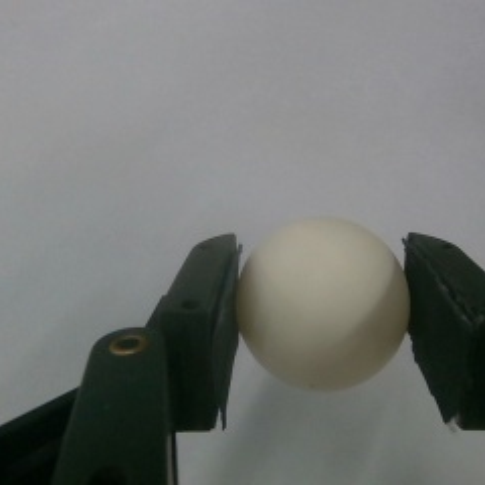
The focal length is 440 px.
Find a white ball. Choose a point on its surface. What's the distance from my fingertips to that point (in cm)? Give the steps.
Where the fingertips would meet: at (316, 271), depth ≈ 11.4 cm
White ball: at (322, 304), depth ≈ 7.7 cm
Forward = object depth − fingertip depth = 7.7 − 11.4 = -3.7 cm
Right of the fingertips ≈ -0.2 cm
Down from the fingertips ≈ 0.3 cm
Total distance = √(forward² + right² + down²) = √((-3.7)² + (-0.2)² + 0.3²) = 3.7 cm
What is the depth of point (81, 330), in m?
0.154
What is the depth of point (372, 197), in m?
0.202
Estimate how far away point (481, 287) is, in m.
0.075
